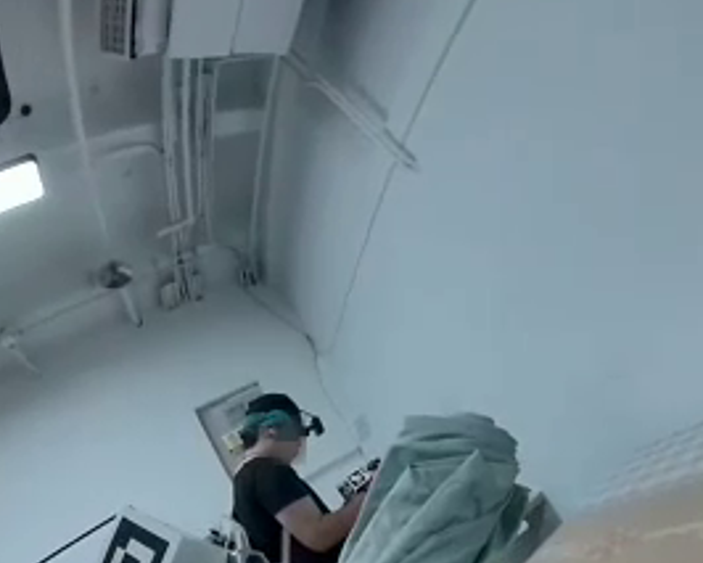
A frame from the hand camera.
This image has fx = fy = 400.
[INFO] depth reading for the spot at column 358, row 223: 204 centimeters
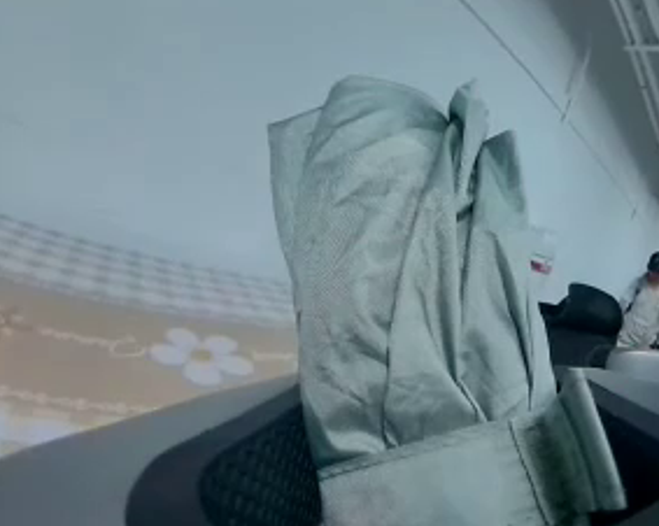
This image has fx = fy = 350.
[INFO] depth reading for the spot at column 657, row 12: 106 centimeters
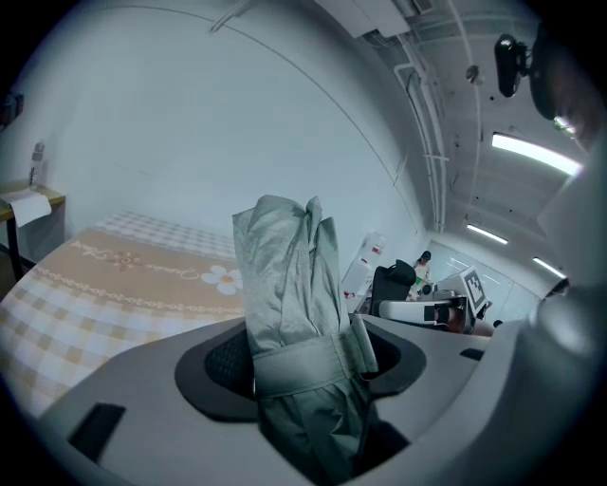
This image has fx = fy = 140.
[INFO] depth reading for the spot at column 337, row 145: 113 centimeters
